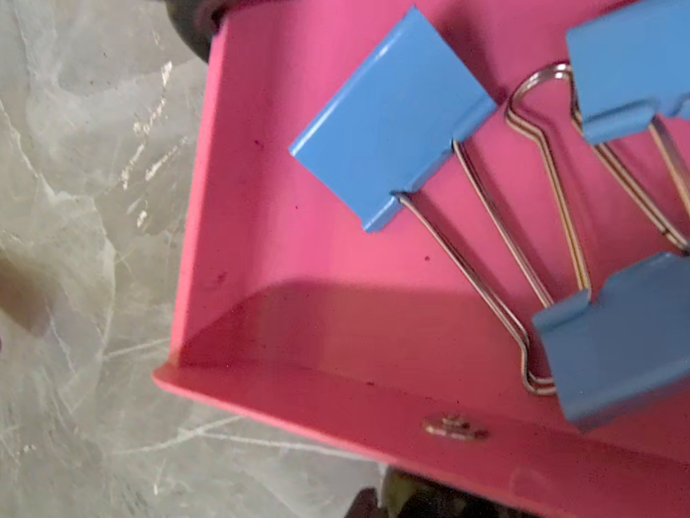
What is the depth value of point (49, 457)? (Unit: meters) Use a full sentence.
Relative to the camera, point (49, 457) sits at a depth of 0.247 m.
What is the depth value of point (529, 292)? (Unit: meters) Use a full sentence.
Relative to the camera, point (529, 292) sits at a depth of 0.115 m.
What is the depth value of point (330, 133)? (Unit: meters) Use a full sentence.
Relative to the camera, point (330, 133) sits at a depth of 0.125 m.
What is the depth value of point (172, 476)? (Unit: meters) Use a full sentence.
Relative to the camera, point (172, 476) sits at a depth of 0.198 m.
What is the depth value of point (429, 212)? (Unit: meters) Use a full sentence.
Relative to the camera, point (429, 212) sits at a depth of 0.135 m.
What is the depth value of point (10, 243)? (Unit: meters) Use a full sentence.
Relative to the camera, point (10, 243) sits at a depth of 0.305 m.
